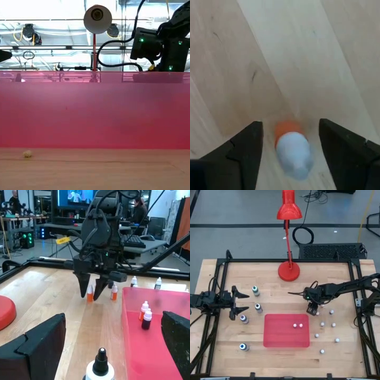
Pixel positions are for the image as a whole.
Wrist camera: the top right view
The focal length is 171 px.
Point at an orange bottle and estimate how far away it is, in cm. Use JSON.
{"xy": [291, 146], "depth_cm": 8.7}
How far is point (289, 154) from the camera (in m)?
0.09
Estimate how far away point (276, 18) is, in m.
0.10
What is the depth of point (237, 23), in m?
0.10
